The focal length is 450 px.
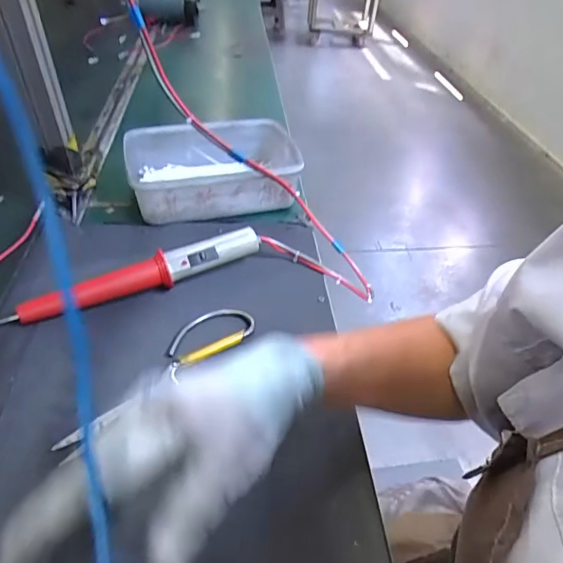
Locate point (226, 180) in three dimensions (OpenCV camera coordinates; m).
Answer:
(-0.067, -0.124, 0.554)

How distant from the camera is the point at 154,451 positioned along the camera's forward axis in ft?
0.688

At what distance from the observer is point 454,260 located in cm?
166.4

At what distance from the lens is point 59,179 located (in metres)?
0.570

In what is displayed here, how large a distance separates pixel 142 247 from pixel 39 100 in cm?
19.7

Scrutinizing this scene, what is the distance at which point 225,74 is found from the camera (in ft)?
3.990

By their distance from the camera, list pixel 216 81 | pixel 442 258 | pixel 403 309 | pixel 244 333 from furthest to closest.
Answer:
pixel 442 258, pixel 403 309, pixel 216 81, pixel 244 333

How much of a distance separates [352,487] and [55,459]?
0.227 m

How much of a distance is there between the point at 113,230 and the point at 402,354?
1.322ft

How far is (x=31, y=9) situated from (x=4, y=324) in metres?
0.324

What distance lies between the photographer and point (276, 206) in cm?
60.7

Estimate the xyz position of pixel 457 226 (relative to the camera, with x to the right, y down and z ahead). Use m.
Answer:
(0.870, -0.273, 2.239)

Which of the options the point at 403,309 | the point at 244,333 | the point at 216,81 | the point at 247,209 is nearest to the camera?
the point at 244,333

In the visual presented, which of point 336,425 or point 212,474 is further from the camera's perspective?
point 336,425

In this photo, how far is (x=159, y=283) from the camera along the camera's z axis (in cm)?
47.7

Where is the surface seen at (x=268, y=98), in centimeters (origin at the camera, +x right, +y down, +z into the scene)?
(-3.7, -53.8, 132.5)

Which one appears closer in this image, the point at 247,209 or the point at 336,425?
the point at 336,425

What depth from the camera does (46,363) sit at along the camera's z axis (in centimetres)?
41.2

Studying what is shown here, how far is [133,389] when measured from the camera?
0.404 meters

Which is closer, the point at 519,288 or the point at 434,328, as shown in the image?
the point at 519,288

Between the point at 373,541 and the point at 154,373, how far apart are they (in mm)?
227

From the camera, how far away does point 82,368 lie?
1.355 feet

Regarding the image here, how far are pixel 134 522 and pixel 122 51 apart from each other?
1182mm
